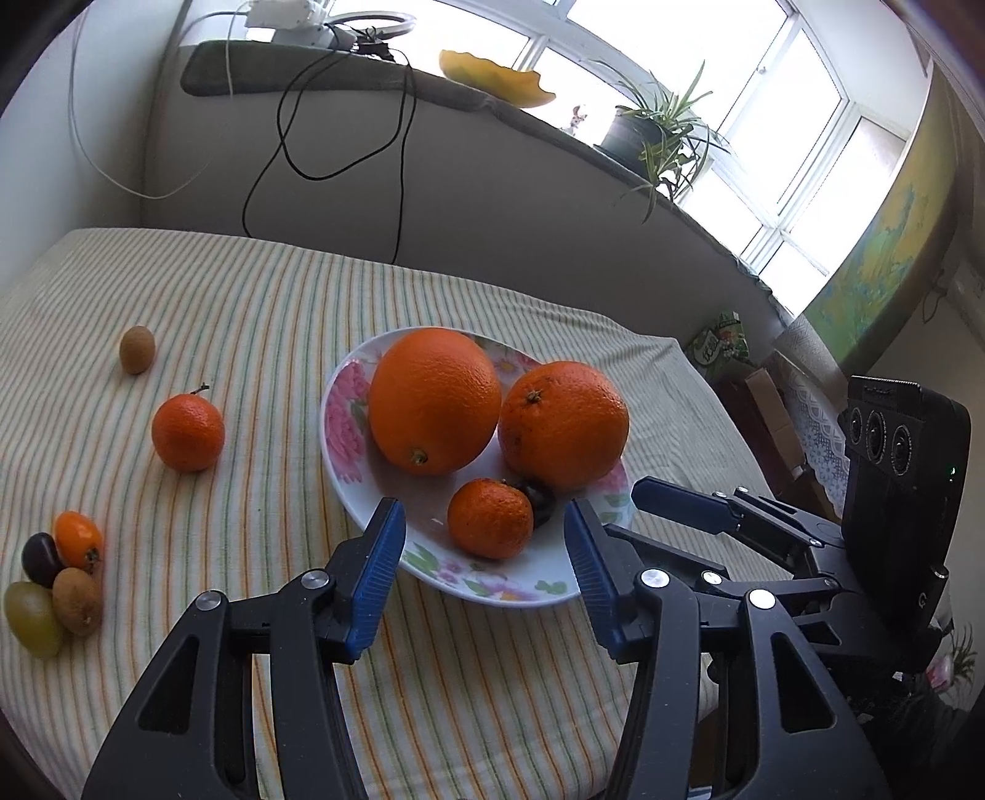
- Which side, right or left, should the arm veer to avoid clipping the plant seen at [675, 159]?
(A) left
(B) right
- A
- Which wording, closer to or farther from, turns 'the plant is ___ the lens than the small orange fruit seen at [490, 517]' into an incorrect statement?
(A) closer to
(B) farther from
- A
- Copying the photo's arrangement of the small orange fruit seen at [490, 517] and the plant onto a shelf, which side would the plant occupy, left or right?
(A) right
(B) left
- A
